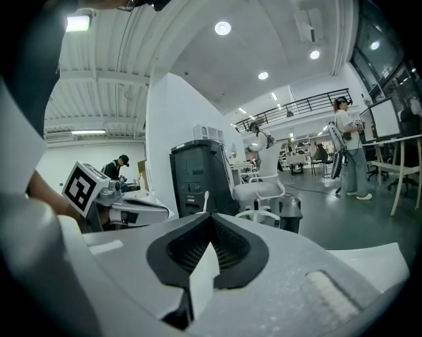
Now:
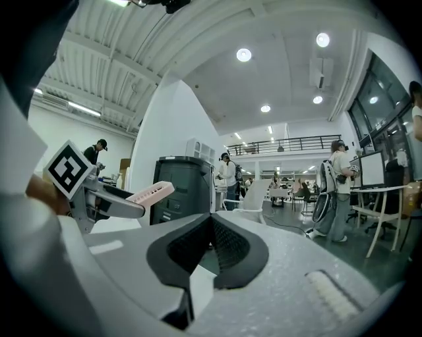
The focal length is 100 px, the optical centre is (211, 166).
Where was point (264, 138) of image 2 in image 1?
[270, 106]
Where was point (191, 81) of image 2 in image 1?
[179, 70]
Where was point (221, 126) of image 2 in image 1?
[222, 105]
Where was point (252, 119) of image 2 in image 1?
[252, 90]
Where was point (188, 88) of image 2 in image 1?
[178, 78]
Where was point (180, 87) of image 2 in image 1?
[170, 79]
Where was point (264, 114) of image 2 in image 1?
[263, 81]
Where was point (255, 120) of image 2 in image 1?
[255, 90]
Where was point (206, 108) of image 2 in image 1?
[202, 92]
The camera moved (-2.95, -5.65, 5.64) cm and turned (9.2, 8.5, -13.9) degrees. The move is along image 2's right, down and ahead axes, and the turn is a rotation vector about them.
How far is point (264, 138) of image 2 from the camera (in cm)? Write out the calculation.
In image 1: (270, 106)
Lens distortion: too large to triangulate
Estimated depth ~ 642.9 cm
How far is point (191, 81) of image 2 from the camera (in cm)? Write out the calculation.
In image 1: (179, 70)
Lens distortion: too large to triangulate
Estimated depth ~ 396.4 cm
